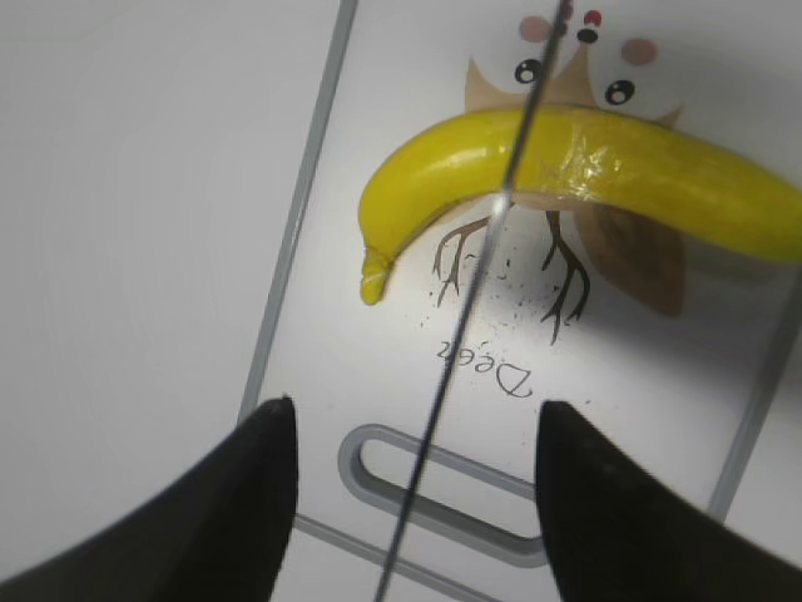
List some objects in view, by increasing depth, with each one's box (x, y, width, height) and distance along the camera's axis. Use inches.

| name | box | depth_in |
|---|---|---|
| yellow banana | [360, 105, 442, 200] | 8.7 |
| white cutting board | [262, 0, 540, 602] | 10.4 |

